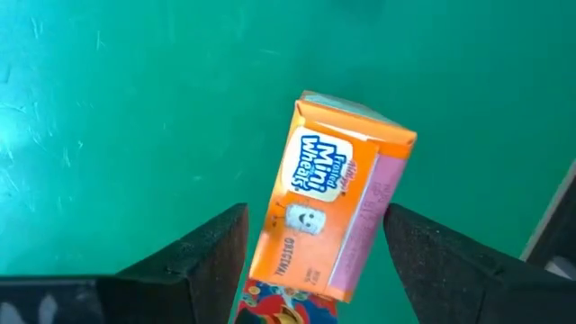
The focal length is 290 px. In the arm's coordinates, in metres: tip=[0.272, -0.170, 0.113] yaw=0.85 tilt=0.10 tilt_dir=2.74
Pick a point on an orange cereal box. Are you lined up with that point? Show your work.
Orange cereal box: pixel (333, 202)
Going straight down, the gripper lands at: (317, 215)
Offset right in the picture ≈ 0.005 m
Offset up in the picture ≈ 0.008 m
Picture right, in the arm's axes = (cos(yaw), sin(yaw)) = (cos(0.85), sin(0.85)) = (0.660, 0.751)
Picture up, in the arm's axes = (-sin(yaw), cos(yaw)) = (-0.751, 0.660)
Move = offset right · picture right + offset up · picture up = 0.005 · (0.660, 0.751) + 0.008 · (-0.751, 0.660) = (-0.003, 0.009) m
Target = tip + move = (0.272, -0.170) + (-0.003, 0.009) = (0.269, -0.161) m
Length of the move = √((-0.003)² + 0.009²) = 0.009 m
Lined up (within 0.02 m)? 0.009 < 0.02, so yes
